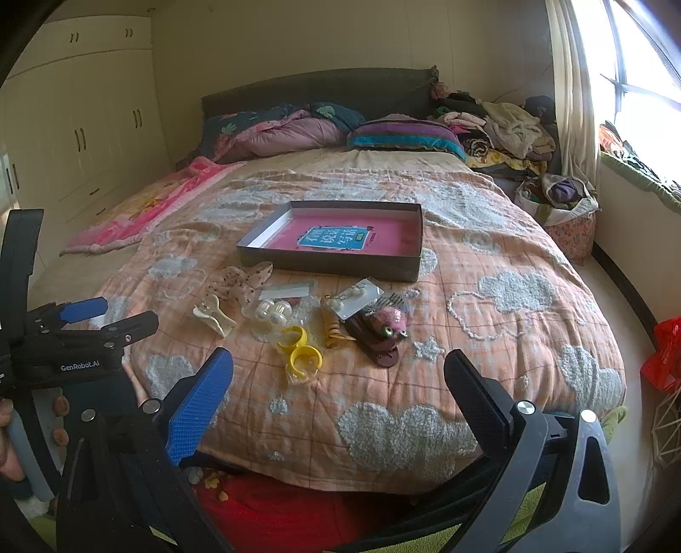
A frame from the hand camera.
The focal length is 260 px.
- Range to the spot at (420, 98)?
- Roughly 168.7 cm.
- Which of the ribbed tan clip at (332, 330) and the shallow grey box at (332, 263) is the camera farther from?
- The shallow grey box.
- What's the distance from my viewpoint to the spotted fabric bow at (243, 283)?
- Roughly 36.5 cm.
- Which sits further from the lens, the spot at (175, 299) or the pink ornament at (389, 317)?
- The spot at (175, 299).
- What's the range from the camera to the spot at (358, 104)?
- Roughly 179.4 cm.
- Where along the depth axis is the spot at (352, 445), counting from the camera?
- Roughly 23.0 cm.
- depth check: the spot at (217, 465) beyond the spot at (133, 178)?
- Nope.
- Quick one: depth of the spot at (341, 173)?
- Roughly 86.4 cm.
